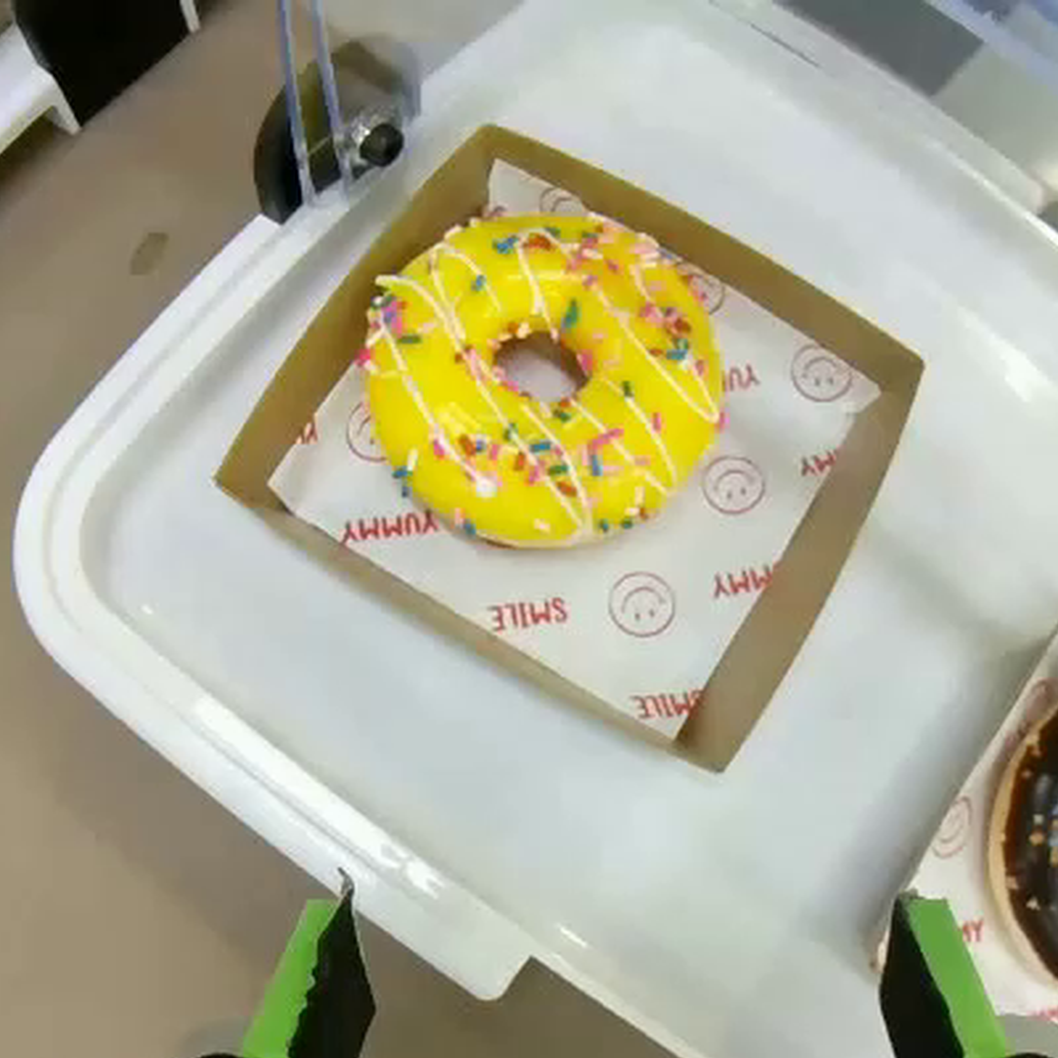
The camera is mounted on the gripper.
Prompt: is the yellow donut thinner than 1.4 inches across
Return a boolean.
Response: false

Prompt: The yellow donut — depth?
Response: approximately 8.7 inches

